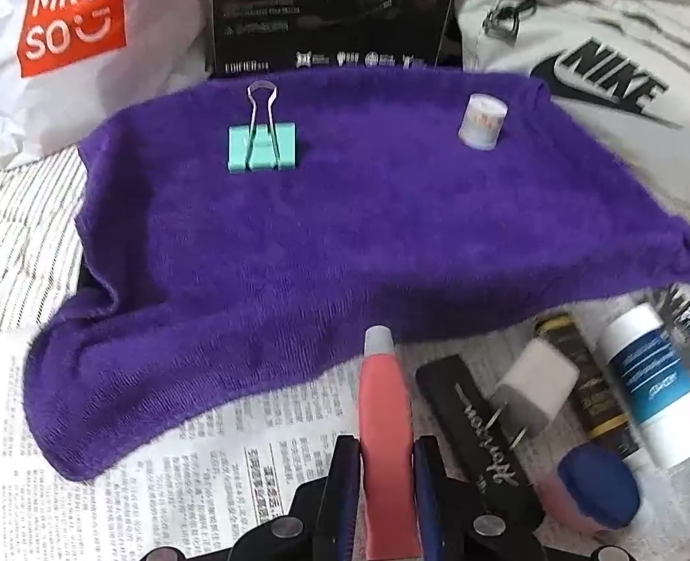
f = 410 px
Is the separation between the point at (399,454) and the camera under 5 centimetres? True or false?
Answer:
false
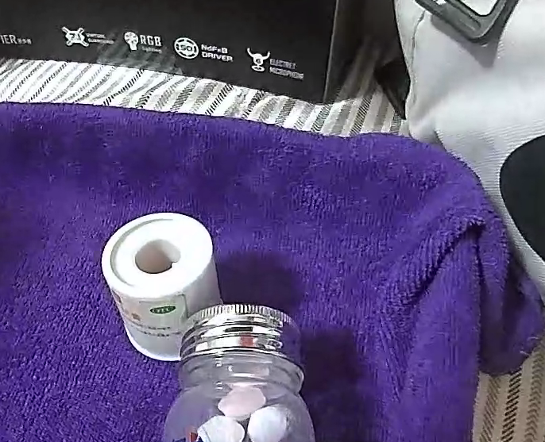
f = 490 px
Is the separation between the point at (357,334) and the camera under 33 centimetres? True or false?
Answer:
true
